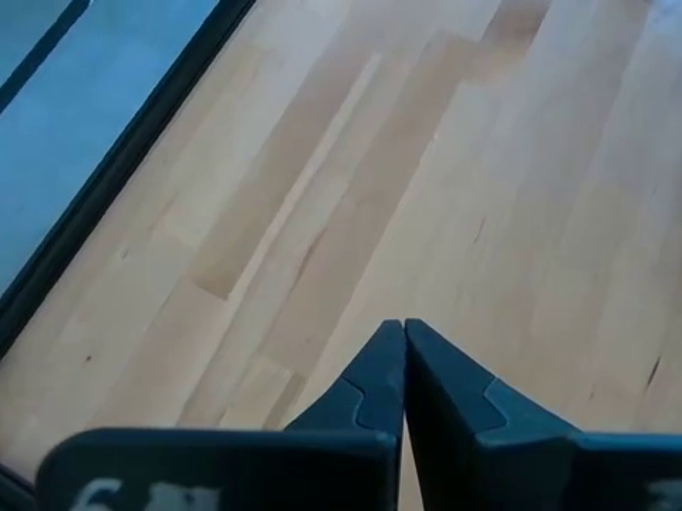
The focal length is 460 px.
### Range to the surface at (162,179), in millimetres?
440 millimetres

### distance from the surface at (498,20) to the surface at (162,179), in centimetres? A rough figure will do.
37 centimetres

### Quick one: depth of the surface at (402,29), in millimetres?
476 millimetres

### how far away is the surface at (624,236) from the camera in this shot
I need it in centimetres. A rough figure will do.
38 centimetres

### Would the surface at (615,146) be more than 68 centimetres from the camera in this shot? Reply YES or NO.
NO

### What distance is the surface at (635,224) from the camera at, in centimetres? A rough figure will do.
38 centimetres

